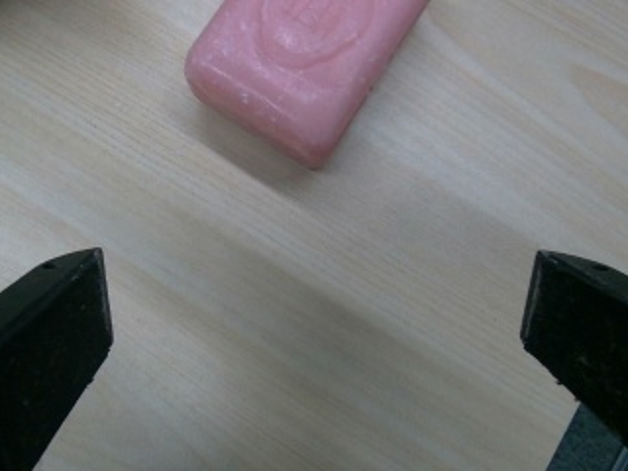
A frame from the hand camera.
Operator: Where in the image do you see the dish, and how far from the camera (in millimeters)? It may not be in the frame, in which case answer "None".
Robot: None
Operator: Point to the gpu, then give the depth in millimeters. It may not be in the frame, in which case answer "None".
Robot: None
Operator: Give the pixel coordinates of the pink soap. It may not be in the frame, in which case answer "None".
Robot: (305, 63)
